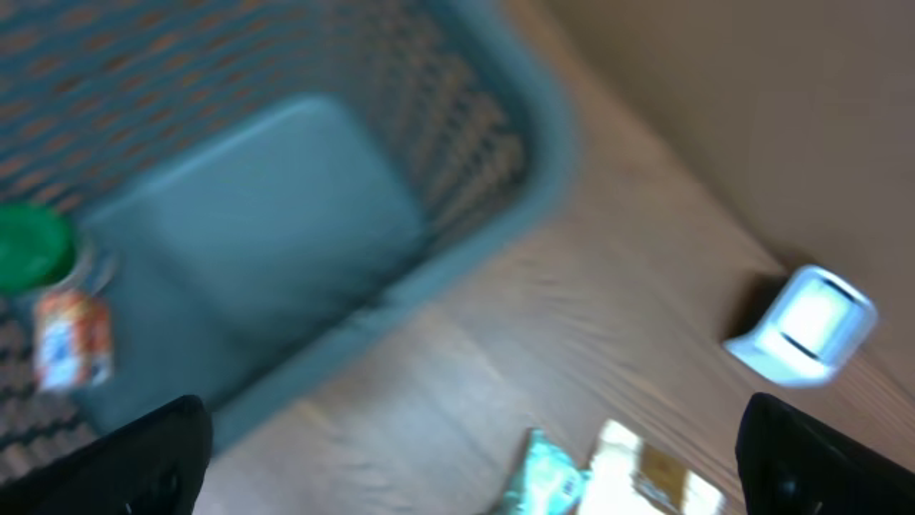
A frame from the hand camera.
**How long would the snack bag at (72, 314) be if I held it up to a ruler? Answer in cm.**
8.0

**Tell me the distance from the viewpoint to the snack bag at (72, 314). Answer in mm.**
375

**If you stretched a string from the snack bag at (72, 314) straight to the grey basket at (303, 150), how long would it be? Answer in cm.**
24.6

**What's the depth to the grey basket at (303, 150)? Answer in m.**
0.485

